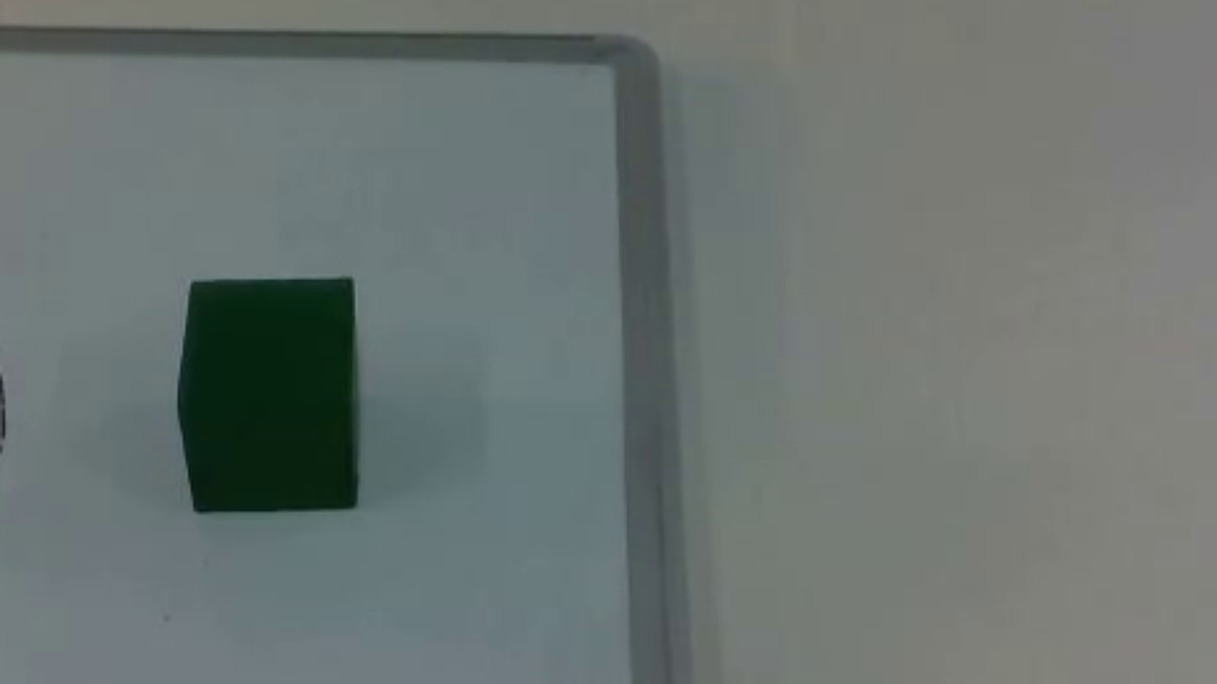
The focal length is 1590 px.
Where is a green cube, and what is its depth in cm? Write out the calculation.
Location: (272, 392)
Edges: (267, 280), (267, 510)
Size in pixels = 510 - 280 = 230 px
Physical size ~ 6.7 cm
Distance = focal length * physical size / size in pixels = 1590 * 6.7 / 230 = 46.3 cm
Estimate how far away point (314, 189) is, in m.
0.57
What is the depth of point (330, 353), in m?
0.44
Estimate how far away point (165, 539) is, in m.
0.47
